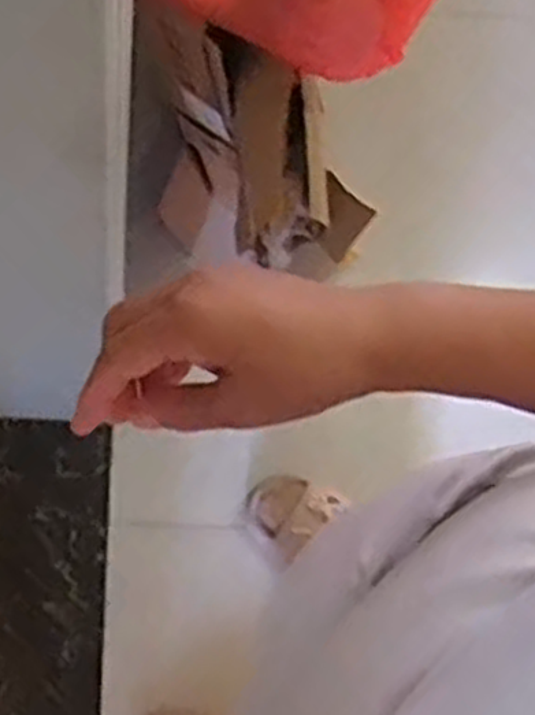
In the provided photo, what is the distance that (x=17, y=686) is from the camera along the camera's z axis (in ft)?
4.150

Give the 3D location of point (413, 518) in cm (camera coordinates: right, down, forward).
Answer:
(6.3, 7.0, 45.2)

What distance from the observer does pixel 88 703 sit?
4.211ft

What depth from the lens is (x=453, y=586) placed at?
1.179ft

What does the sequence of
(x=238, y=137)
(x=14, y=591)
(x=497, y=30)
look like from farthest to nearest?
(x=497, y=30) → (x=14, y=591) → (x=238, y=137)

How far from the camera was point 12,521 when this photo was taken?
1304 mm

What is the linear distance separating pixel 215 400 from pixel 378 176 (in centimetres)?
164.8

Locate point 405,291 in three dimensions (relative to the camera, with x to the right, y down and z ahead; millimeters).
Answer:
(56, -27, 410)

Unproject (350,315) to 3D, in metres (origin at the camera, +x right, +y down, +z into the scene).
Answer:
(0.033, -0.017, 0.409)

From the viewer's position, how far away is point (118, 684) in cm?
129.5

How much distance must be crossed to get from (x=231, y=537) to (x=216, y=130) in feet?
1.767

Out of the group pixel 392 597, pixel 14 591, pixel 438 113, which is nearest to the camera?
pixel 392 597

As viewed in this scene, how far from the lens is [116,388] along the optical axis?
0.438 metres

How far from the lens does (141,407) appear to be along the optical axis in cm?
44.4

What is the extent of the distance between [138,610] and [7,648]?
17.5cm

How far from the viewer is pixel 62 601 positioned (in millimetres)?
1301

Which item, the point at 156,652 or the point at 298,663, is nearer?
the point at 298,663

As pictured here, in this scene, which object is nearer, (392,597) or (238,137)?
(392,597)

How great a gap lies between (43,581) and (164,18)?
0.744m

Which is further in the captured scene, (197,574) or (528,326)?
(197,574)

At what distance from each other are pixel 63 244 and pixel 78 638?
26.12 inches

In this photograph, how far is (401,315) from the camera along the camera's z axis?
0.408m

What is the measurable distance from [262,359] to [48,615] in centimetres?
98.4
